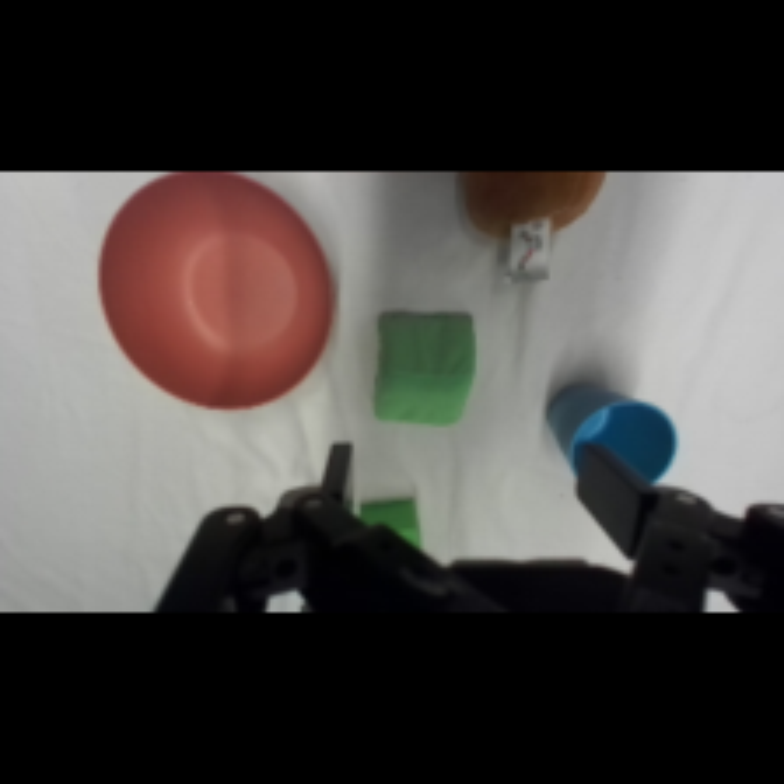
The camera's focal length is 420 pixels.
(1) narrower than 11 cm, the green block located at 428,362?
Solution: yes
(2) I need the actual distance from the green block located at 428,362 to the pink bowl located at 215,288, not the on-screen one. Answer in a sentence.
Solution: The direct distance between the green block located at 428,362 and the pink bowl located at 215,288 works out to 19.8 cm.
